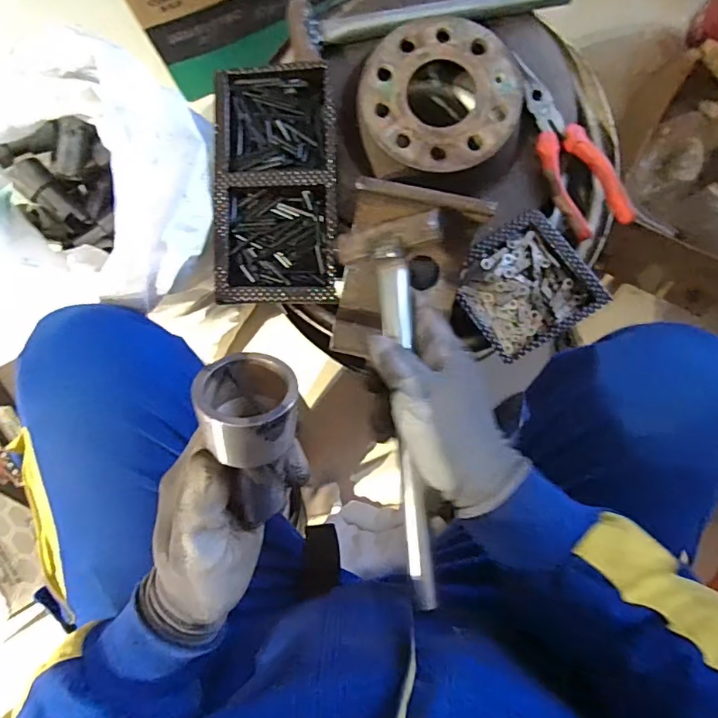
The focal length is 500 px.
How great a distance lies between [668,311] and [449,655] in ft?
2.499

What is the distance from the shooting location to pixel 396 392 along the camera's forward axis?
320 mm

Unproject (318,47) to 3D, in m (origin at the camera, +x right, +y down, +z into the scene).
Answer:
(-0.039, -0.297, 0.476)

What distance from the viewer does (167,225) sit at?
0.442 m

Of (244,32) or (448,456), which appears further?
(244,32)

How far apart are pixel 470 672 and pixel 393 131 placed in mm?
423

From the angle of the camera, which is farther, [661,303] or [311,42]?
[661,303]

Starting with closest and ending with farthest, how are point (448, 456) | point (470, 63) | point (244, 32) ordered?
point (448, 456)
point (470, 63)
point (244, 32)

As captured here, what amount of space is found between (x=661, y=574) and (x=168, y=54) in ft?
2.716

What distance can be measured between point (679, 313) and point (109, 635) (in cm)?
90.0

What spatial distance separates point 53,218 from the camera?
0.641 metres

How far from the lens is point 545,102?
1.569 feet

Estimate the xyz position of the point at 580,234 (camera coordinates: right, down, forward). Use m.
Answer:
(0.215, -0.121, 0.484)

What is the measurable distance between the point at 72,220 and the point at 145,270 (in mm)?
312

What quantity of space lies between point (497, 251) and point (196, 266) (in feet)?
0.964

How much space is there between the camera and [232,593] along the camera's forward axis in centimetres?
27.4

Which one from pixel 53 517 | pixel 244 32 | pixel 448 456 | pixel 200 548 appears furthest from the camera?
pixel 244 32

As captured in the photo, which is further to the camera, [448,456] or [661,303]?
[661,303]

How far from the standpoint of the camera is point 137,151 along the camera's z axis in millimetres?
422

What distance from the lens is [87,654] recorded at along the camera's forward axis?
0.292 meters

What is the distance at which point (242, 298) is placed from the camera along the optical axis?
18.62 inches

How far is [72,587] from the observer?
394mm

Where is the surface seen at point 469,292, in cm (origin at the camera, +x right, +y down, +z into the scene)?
(10.6, -6.4, 48.1)
